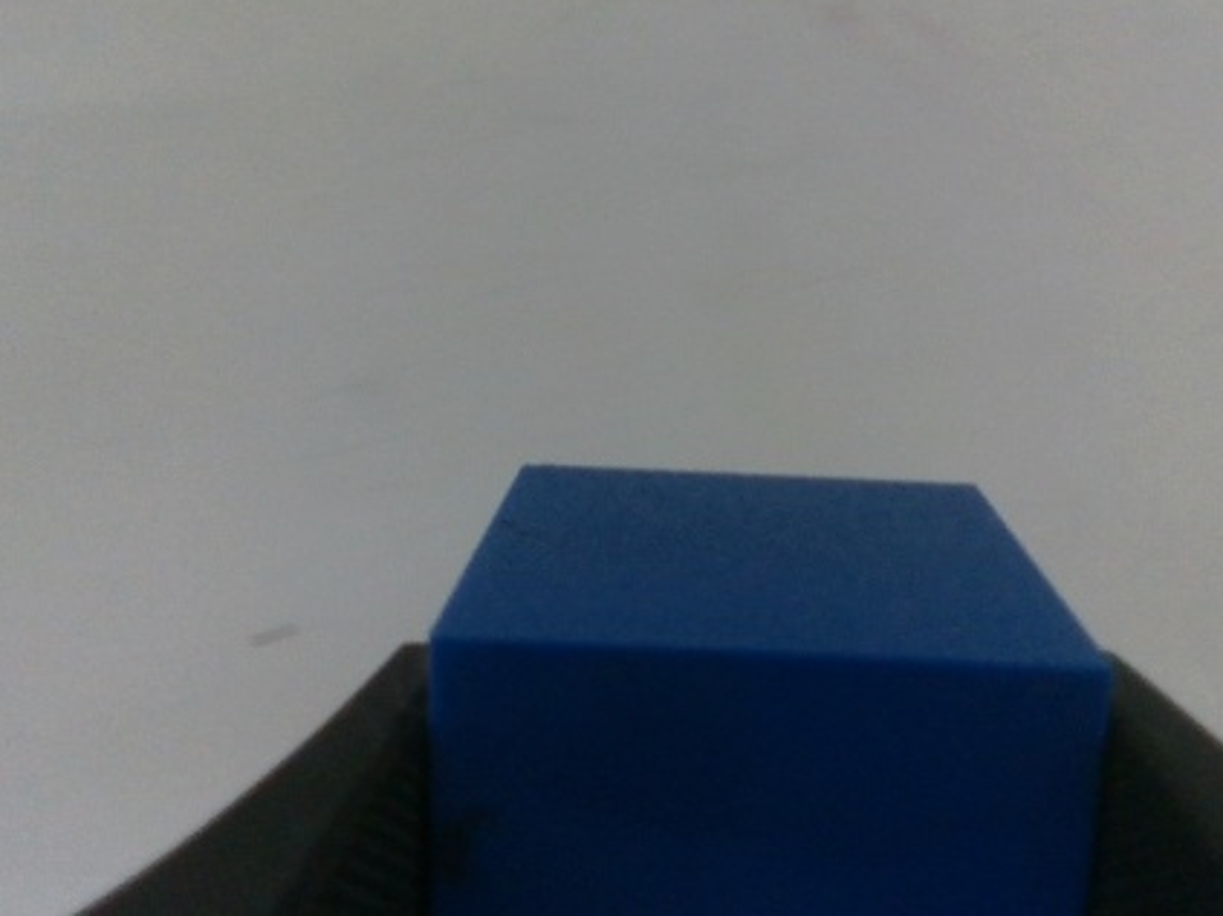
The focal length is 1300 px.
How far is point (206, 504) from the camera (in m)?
0.289
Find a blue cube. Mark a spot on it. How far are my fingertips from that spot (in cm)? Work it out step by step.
Where the fingertips would meet: pixel (735, 754), depth ≈ 11.9 cm
Blue cube: pixel (773, 671), depth ≈ 10.1 cm
Forward = object depth - fingertip depth = 10.1 - 11.9 = -1.8 cm
Right of the fingertips ≈ 0.2 cm
Down from the fingertips ≈ -1.1 cm
Total distance = √(forward² + right² + down²) = √((-1.8)² + 0.2² + (-1.1)²) = 2.1 cm
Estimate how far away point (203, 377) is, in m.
0.287
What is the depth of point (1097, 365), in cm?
29.0
